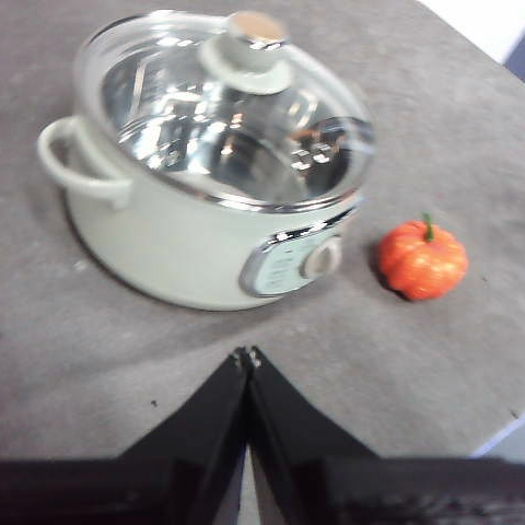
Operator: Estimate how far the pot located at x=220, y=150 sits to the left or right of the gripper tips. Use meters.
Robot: Should be 0.027 meters to the left.
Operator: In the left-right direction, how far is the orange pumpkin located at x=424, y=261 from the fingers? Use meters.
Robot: Approximately 0.169 meters to the right.
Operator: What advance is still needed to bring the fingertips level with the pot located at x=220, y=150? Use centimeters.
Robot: 39.7 centimeters more.
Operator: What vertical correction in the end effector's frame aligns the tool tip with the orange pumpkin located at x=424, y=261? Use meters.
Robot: It's 0.093 meters down.
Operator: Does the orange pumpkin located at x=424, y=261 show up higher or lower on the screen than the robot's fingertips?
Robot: The orange pumpkin located at x=424, y=261 is higher in the 2D image.
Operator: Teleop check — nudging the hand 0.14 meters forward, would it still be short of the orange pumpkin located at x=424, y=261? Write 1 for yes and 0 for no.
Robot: 1
